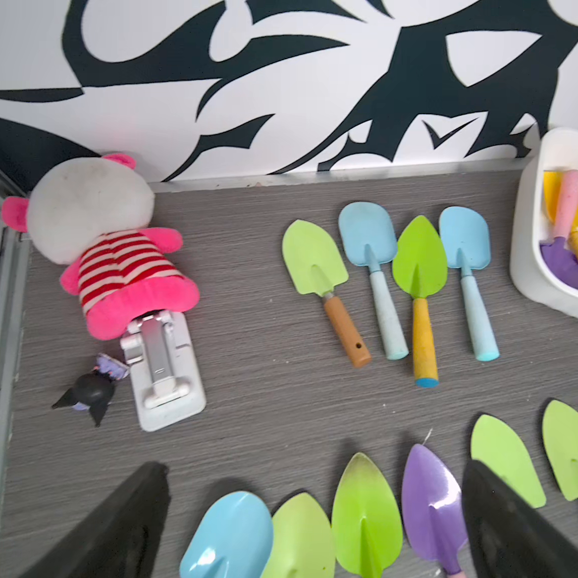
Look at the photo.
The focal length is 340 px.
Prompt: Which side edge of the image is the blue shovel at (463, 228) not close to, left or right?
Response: left

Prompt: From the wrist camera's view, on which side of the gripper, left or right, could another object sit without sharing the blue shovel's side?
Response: left

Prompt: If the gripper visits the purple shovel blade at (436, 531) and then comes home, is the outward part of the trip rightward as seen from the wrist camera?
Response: yes

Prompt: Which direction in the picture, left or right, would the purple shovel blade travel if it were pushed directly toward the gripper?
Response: left

